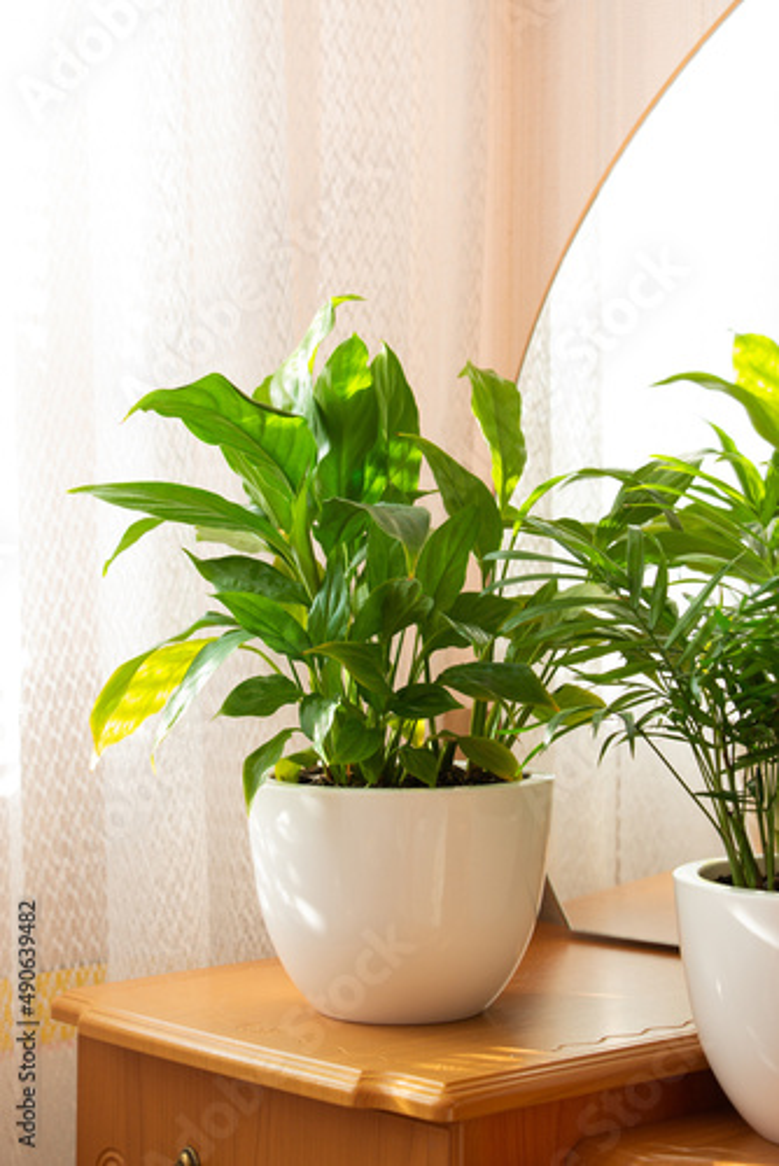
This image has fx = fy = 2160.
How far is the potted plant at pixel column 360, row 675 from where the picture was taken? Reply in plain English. The potted plant at pixel column 360, row 675 appears at a camera distance of 1182 mm.
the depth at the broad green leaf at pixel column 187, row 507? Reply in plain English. The estimated depth of the broad green leaf at pixel column 187, row 507 from the camera is 1233 mm.
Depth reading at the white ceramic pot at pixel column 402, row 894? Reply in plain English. The white ceramic pot at pixel column 402, row 894 sits 1197 mm from the camera.
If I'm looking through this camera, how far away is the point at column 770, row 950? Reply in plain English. Relative to the camera, the point at column 770, row 950 sits at a depth of 1100 mm.
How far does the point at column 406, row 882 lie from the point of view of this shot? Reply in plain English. The depth of the point at column 406, row 882 is 1197 mm.
